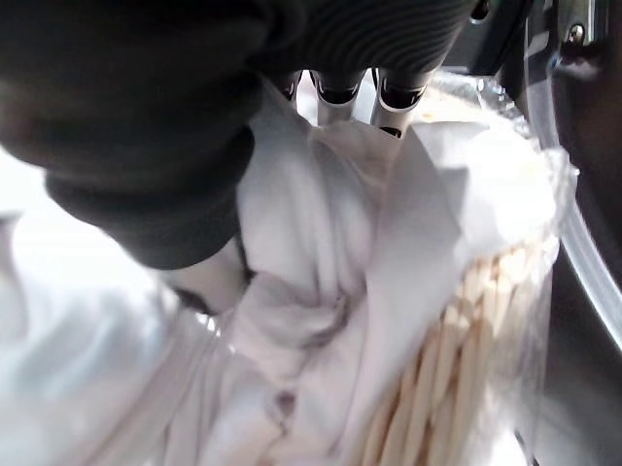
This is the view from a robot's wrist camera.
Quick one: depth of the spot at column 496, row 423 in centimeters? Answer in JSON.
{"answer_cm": 11.5}

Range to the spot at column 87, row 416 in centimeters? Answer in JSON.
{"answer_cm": 11.3}

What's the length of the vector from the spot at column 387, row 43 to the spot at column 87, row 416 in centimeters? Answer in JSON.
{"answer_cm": 15.1}

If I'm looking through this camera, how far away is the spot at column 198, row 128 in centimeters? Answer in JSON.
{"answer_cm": 6.3}

